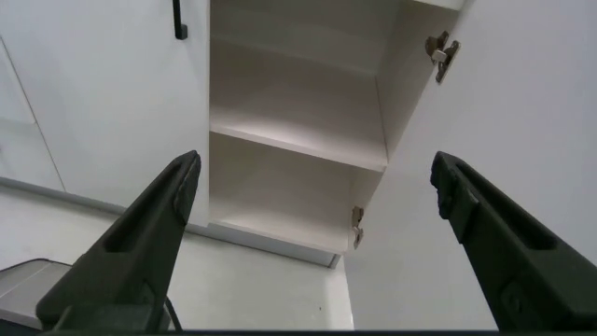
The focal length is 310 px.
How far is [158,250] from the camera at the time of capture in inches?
3.41

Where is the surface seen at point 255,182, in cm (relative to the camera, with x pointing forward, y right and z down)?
(89.0, -11.7, 3.7)

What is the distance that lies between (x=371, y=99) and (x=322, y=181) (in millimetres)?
279

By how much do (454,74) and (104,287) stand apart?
0.48 m

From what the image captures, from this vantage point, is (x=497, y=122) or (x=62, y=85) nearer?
(x=497, y=122)

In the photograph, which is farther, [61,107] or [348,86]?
[348,86]

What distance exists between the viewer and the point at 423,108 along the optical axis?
50.8 centimetres

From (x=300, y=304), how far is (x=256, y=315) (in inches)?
4.49

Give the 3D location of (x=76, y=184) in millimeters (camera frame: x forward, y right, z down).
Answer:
(783, -561, 36)

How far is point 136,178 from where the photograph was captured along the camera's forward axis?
73.3cm

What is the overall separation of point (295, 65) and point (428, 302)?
71.8cm

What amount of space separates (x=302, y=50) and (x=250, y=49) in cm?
16.2

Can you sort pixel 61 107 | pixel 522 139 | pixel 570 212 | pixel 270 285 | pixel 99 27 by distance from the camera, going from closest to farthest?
pixel 570 212, pixel 522 139, pixel 99 27, pixel 61 107, pixel 270 285

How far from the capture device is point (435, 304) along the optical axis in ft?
1.27

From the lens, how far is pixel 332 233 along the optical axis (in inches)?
31.84

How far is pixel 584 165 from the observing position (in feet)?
0.76

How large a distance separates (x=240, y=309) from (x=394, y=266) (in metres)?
0.43

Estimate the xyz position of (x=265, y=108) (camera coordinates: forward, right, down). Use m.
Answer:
(0.706, -0.070, -0.141)

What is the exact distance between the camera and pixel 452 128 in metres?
0.41

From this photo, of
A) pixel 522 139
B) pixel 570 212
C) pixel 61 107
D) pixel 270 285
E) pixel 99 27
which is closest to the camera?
pixel 570 212

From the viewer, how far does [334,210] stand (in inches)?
34.08

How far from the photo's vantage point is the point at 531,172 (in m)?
0.28
